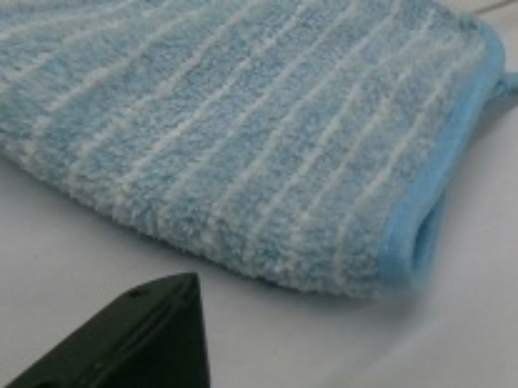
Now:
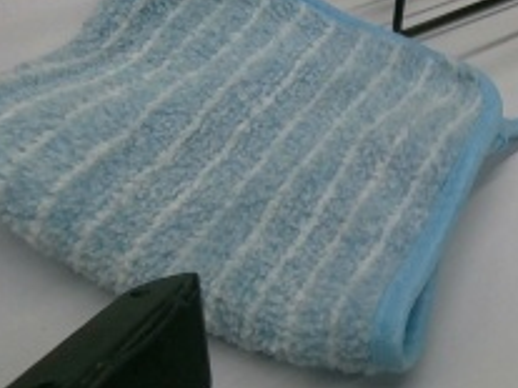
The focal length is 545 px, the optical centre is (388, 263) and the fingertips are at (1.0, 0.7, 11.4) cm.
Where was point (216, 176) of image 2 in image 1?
[217, 108]
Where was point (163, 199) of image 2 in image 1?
[163, 126]
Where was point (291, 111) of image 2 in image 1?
[293, 52]
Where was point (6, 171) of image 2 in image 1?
[0, 88]
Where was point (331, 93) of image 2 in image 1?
[333, 37]
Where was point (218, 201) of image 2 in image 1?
[220, 131]
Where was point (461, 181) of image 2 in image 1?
[467, 114]
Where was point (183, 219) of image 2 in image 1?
[184, 145]
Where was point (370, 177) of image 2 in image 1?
[374, 112]
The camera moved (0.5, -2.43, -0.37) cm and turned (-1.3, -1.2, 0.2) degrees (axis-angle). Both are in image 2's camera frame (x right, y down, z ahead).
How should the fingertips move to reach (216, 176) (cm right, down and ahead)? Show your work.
In image 1: (217, 108)
Lens distortion: small
Corrected for the turn = (217, 108) rotated by (1.3, 1.2, -0.2) degrees = (228, 96)
Shift in y = 96 − 176 = -80 px
Pixels from centre = 96 − 263 = -167 px
Depth = (focal length × move down − pixels from centre × move ahead) ÷ shift = (545 × (-2.43) − (-167) × (-0.37)) ÷ (-80) = (-1324.35 − 61.79) ÷ (-80) = -1386.14 ÷ (-80) = 17.3 cm
Right of the camera = (x − centre x) × depth ÷ focal length = (216 − 388) × 17.3 ÷ 545 = -5.5 cm
Down from the camera = (y − centre y) × depth ÷ focal length = (176 − 263) × 17.3 ÷ 545 = -2.8 cm
Offset = (right, down, depth) − fingertips = (-5.5, -2.8, 17.3) − (1.0, 0.7, 11.4) = (-6.5, -3.5, 5.9) cm
Between the fingers? no
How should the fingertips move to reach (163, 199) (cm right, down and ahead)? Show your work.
In image 1: (163, 126)
Lens distortion: small
Corrected for the turn = (163, 126) rotated by (1.3, 1.2, -0.2) degrees = (174, 115)
Shift in y = 115 − 199 = -84 px
Pixels from centre = 115 − 263 = -148 px
Depth = (focal length × move down − pixels from centre × move ahead) ÷ shift = (545 × (-2.43) − (-148) × (-0.37)) ÷ (-84) = (-1324.35 − 54.76) ÷ (-84) = -1379.11 ÷ (-84) = 16.4 cm
Right of the camera = (x − centre x) × depth ÷ focal length = (163 − 388) × 16.4 ÷ 545 = -6.8 cm
Down from the camera = (y − centre y) × depth ÷ focal length = (199 − 263) × 16.4 ÷ 545 = -1.9 cm
Offset = (right, down, depth) − fingertips = (-6.8, -1.9, 16.4) − (1.0, 0.7, 11.4) = (-7.8, -2.6, 5.0) cm
Between the fingers? no
